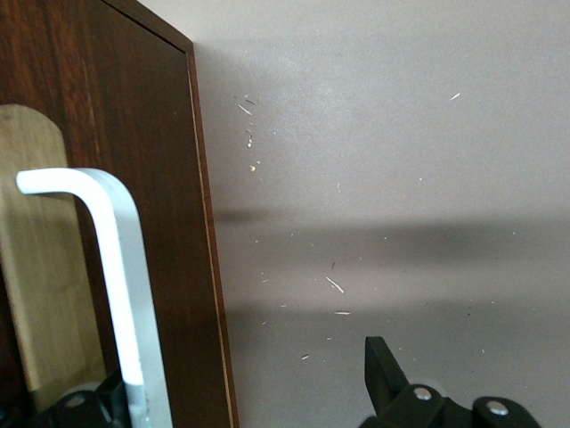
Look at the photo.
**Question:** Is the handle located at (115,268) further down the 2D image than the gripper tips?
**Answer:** no

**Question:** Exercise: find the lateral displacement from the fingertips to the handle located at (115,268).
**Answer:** 1.7 in left

